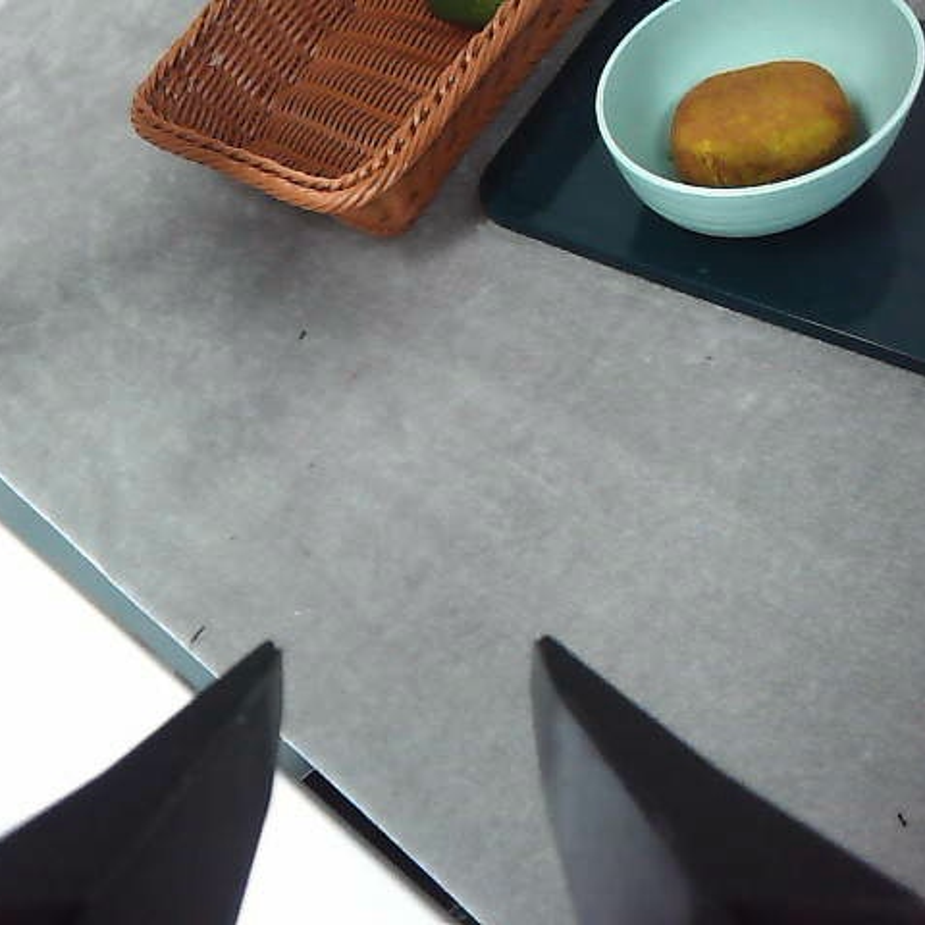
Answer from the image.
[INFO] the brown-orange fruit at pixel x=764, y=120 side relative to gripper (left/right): Right
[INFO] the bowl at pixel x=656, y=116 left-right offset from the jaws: Right 112 mm
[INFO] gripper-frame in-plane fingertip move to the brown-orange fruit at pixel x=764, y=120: Right 140 mm, then up 72 mm
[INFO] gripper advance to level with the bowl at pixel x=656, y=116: 311 mm
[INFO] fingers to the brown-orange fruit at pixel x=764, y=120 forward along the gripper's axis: 261 mm
